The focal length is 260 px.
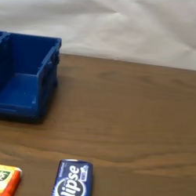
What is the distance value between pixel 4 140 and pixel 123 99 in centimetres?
21.7

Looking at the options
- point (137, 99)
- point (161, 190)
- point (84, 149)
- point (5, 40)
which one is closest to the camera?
point (161, 190)

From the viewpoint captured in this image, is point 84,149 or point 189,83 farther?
point 189,83

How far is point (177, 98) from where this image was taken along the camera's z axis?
1.629 feet

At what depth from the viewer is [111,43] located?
1.924 feet

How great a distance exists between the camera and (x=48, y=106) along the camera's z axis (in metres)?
0.428

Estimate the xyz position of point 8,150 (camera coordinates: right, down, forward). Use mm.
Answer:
(-113, 67, 333)

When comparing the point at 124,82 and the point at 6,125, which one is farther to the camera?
the point at 124,82

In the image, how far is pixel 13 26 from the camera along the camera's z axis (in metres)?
0.581

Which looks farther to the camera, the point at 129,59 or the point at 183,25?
the point at 129,59

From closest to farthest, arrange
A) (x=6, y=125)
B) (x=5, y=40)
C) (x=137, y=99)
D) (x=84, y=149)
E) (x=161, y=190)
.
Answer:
(x=161, y=190) → (x=84, y=149) → (x=6, y=125) → (x=5, y=40) → (x=137, y=99)

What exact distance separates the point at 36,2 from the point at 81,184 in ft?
1.382

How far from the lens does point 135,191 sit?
0.974 feet

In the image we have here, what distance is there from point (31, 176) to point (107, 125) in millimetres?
143

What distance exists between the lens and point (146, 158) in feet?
1.137

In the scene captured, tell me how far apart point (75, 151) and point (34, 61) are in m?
0.219

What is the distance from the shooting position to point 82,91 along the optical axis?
0.479 m

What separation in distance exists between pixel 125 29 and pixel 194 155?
32.1 centimetres

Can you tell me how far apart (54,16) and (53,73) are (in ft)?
0.607

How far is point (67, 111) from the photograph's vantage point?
16.56 inches

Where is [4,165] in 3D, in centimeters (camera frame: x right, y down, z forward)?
(-11.2, 8.0, 31.3)

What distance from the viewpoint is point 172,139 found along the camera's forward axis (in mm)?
387

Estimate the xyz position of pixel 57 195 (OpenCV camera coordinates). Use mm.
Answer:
(-39, 96, 254)
